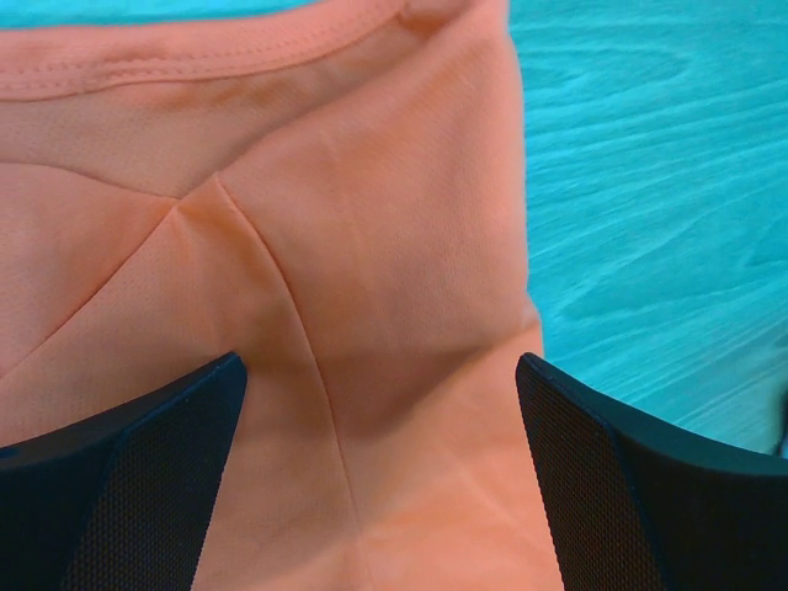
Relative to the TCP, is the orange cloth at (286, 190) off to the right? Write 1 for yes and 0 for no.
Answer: 0
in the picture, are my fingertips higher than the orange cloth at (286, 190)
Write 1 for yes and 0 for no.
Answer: 0
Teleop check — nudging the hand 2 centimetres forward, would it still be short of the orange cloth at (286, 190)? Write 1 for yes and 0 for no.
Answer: 1
